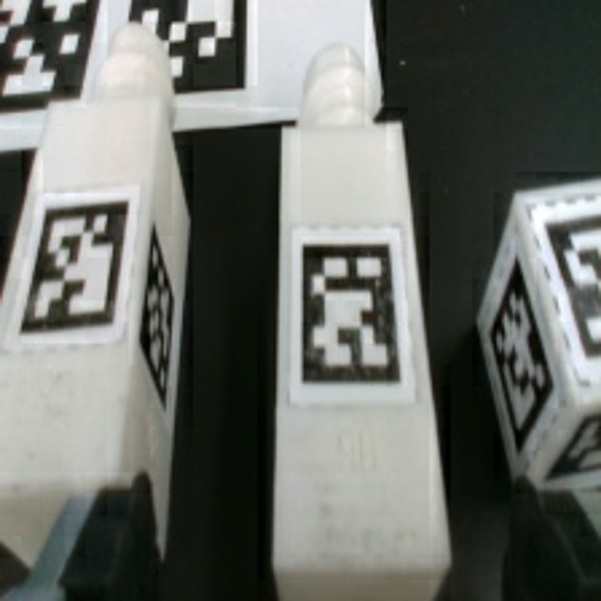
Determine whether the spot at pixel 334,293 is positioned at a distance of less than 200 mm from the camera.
yes
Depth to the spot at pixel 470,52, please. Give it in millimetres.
161 mm
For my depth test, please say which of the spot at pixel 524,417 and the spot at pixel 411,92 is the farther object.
the spot at pixel 411,92
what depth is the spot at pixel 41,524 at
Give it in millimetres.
79 mm
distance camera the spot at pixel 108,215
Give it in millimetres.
96 mm
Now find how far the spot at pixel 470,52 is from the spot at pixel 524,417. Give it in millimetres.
92 mm
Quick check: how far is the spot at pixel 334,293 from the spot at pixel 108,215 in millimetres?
52 mm
